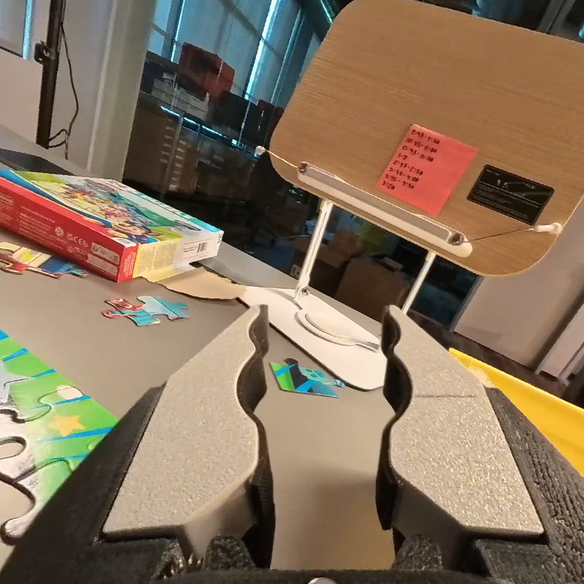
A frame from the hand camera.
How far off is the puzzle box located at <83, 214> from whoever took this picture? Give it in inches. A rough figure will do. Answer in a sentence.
From the viewpoint of this photo, the puzzle box located at <83, 214> is 16 in away.
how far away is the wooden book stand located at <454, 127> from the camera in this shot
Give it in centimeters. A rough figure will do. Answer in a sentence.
Along the camera's viewing axis, the wooden book stand located at <454, 127> is 41 cm out.
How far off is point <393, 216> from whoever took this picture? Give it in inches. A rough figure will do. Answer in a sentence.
Point <393, 216> sits 16 in from the camera.
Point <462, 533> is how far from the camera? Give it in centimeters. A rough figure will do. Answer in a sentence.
From the viewpoint of this photo, point <462, 533> is 5 cm away.
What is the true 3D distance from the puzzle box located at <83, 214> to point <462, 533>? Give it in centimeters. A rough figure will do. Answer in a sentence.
A string stretched from the puzzle box located at <83, 214> to point <462, 533> would measure 44 cm.
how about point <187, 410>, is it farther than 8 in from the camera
no
